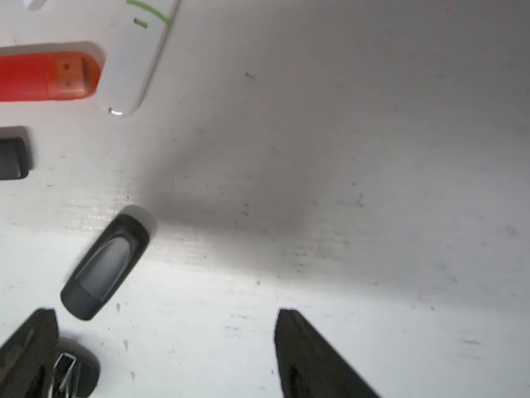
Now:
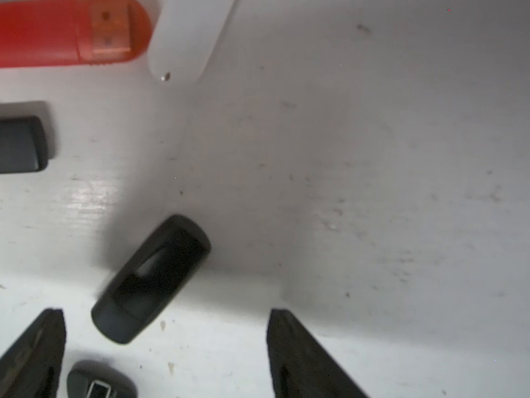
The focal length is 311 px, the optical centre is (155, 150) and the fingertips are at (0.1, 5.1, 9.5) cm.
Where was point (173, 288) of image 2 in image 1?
[124, 275]
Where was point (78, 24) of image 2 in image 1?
[47, 73]
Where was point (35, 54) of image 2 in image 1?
[18, 93]
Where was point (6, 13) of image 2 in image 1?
out of view
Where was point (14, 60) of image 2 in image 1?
[4, 97]
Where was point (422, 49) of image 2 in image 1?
[293, 91]
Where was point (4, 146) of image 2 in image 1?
out of view
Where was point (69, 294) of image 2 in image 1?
[45, 279]
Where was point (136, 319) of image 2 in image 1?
[96, 300]
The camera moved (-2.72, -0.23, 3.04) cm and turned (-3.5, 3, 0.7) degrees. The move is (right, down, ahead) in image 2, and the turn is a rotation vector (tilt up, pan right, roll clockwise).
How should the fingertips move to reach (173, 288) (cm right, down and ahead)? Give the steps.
Same point in image 1: (124, 275)
Lens distortion: small
With the camera's turn undone = (124, 275) rotated by (3.5, -3, -0.7) degrees = (110, 255)
Parallax in x = 110 - 173 = -63 px
Pixels from centre = 110 - 155 = -45 px
Depth = (focal length · move right - pixels from centre · move ahead) / parallax = (311 · (-2.72) - (-45) · 3.04) / (-63) = (-845.92 - (-136.8)) / (-63) = -709.12 / (-63) = 11.3 cm
Right of the camera ≈ 0.7 cm
Down from the camera ≈ 4.7 cm
From the fingertips = (right, down, depth) - fingertips = (0.7, 4.7, 11.3) - (0.1, 5.1, 9.5) = (0.6, -0.4, 1.8) cm
If I closed now, would that point be between the fingertips? no
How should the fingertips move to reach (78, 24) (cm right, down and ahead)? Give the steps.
Same point in image 1: (47, 73)
Lens distortion: small
With the camera's turn undone = (47, 73) rotated by (3.5, -3, -0.7) degrees = (25, 52)
Parallax in x = 25 - 78 = -53 px
Pixels from centre = 25 - 155 = -130 px
Depth = (focal length · move right - pixels from centre · move ahead) / parallax = (311 · (-2.72) - (-130) · 3.04) / (-53) = (-845.92 - (-395.2)) / (-53) = -450.72 / (-53) = 8.5 cm
Right of the camera ≈ -2.1 cm
Down from the camera ≈ -3.2 cm
From the fingertips = (right, down, depth) - fingertips = (-2.1, -3.2, 8.5) - (0.1, 5.1, 9.5) = (-2.2, -8.3, -1.0) cm
If I closed now, would that point be between the fingertips? no
